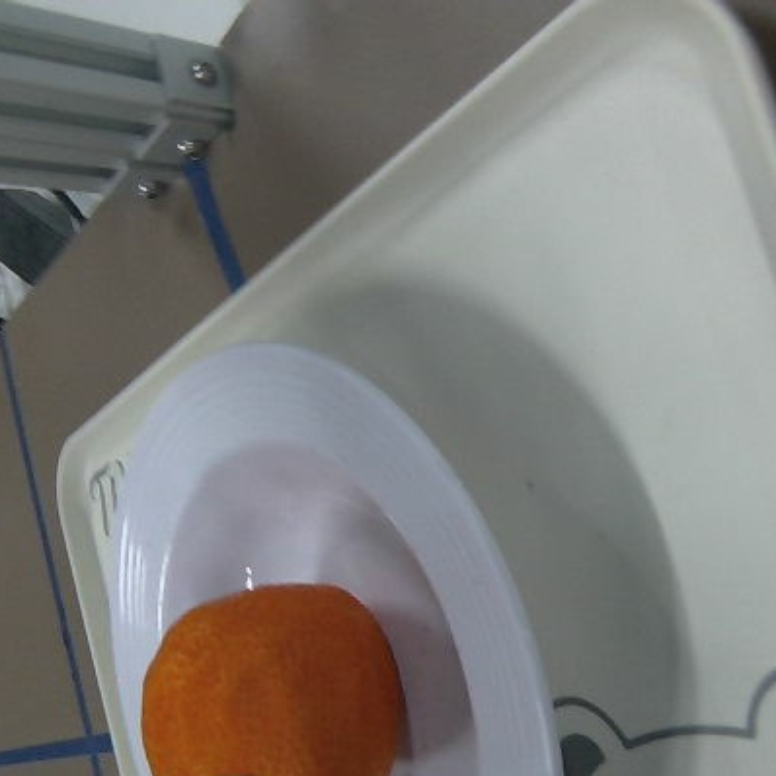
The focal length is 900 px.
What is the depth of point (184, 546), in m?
0.315
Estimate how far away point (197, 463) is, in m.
0.297
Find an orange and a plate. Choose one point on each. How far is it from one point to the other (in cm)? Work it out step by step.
Orange: pixel (273, 687), depth: about 24.0 cm
Plate: pixel (277, 468), depth: about 28.4 cm
Gap across the image: about 5.9 cm
Depth gap = 28.4 - 24.0 = 4.4 cm
Total distance = sqrt(gap across the image^2 + depth gap^2) = sqrt(5.9^2 + 4.4^2) = 7.4 cm
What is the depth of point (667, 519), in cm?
20.9
